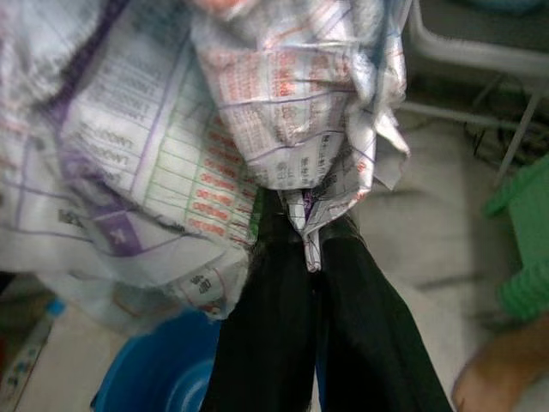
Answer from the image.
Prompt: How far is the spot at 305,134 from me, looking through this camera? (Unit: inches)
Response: Its depth is about 2.6 in.

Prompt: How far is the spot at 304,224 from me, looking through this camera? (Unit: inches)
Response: Its depth is about 2.8 in.

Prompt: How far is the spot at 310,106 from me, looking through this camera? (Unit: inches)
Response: Its depth is about 2.5 in.

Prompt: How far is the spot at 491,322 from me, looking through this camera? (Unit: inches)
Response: Its depth is about 31.4 in.

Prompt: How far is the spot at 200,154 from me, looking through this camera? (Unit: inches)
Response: Its depth is about 2.8 in.

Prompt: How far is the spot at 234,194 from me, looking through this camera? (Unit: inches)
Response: Its depth is about 2.9 in.

